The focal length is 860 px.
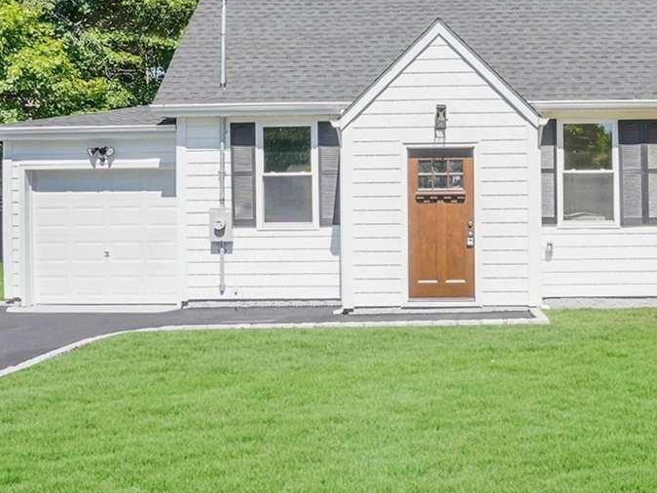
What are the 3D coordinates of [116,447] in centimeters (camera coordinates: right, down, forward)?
(-143, 139, 630)

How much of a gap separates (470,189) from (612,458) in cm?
757

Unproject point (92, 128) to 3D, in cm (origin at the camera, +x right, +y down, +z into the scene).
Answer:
(-378, -198, 1479)

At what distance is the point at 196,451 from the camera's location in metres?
6.12

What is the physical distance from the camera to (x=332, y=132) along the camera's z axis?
1403 centimetres

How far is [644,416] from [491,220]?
21.0ft

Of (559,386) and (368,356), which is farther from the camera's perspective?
(368,356)

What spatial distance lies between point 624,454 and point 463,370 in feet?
9.53

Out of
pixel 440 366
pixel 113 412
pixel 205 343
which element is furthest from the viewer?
pixel 205 343

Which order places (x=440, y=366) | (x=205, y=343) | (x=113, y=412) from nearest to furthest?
(x=113, y=412), (x=440, y=366), (x=205, y=343)

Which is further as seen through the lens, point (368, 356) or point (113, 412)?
point (368, 356)

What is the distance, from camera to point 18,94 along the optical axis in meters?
24.7

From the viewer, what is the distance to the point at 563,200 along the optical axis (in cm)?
1360

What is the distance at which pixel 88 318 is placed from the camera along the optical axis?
44.6 feet

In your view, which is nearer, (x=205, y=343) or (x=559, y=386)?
(x=559, y=386)

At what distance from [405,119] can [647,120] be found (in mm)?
4058

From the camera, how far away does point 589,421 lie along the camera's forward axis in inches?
252

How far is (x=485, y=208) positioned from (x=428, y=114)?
5.38 ft

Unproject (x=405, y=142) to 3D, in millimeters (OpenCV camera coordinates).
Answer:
(1201, -1556, 12705)

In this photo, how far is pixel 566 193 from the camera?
13.6 metres

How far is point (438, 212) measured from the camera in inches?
507

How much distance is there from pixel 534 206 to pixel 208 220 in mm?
5262

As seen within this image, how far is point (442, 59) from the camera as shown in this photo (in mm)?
12624
